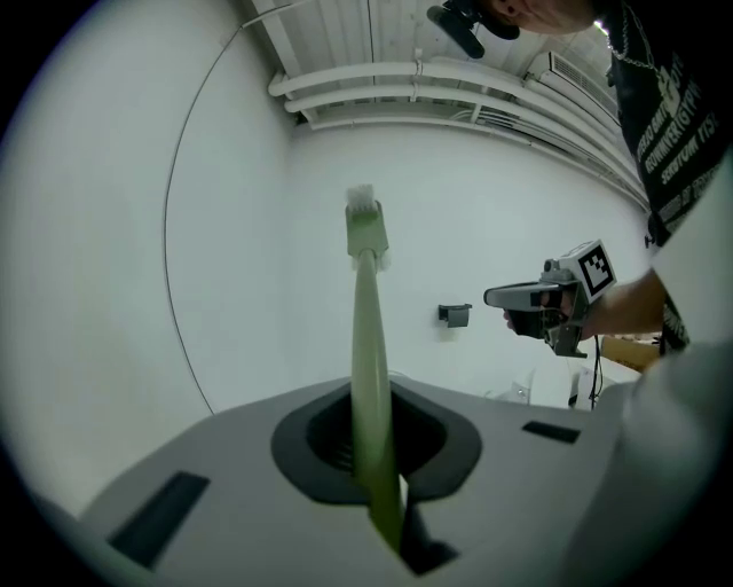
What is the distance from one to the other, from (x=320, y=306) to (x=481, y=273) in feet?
3.74

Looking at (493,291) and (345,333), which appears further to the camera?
(345,333)

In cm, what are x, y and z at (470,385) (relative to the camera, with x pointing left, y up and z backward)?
(-74.3, -67.1, -106.2)

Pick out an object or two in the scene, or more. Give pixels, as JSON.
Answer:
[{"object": "brush handle", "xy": [368, 378]}]

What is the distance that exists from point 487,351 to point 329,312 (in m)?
1.15

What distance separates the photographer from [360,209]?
182mm

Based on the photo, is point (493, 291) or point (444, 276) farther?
point (444, 276)

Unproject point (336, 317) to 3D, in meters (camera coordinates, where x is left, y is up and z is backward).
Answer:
(0.209, -0.157, -1.130)

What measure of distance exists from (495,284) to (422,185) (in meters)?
0.89

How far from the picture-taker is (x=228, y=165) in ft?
1.88

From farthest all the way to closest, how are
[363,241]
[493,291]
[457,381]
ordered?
[457,381] > [493,291] > [363,241]

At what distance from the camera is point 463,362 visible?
1.07 m

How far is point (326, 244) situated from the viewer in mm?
1141

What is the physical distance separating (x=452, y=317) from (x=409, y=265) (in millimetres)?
425

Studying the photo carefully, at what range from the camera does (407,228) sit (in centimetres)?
111.0

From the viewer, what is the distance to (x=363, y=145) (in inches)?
44.94

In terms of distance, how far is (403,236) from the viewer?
43.70 inches

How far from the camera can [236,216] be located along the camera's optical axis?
68.3cm
